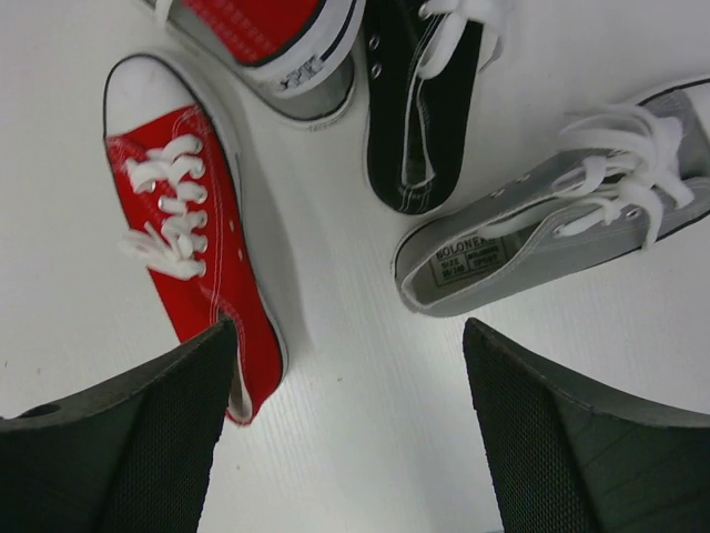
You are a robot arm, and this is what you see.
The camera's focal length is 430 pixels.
<question>What's the distance between the gripper's fingertips and the black sneaker at (423, 43)? In centimeters, please. Just the number.</question>
<answer>16.8</answer>
<question>In which lateral direction, left or right, does the red shoe at (169, 133) sit relative to the gripper?</question>
<answer>left</answer>
<question>What is the fingertip distance to the grey sneaker at (625, 183)? In centimeters, please. Just the number.</question>
<answer>17.1</answer>
<question>depth from camera for the red shoe at (169, 133)
In centimeters, please. Just the number.</question>
<answer>27.1</answer>
